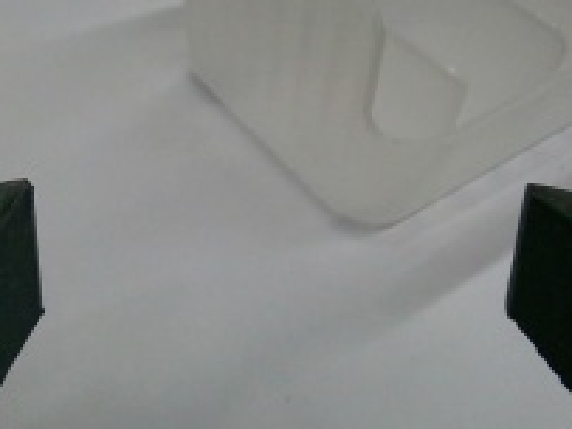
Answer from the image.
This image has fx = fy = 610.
How far is the bin at <449, 26> from where the picture was taken?
280 mm
How far is point <240, 184> from where the picture was taken?
244 mm
How far is point <238, 272> from where the picture was taken?
215 mm
How far is point <198, 224> from where the picture was taken?
227 mm
How far is point <446, 46> from where the picture was taken?
284 mm
How far is point <176, 187> from where the picture was taken?
237 mm
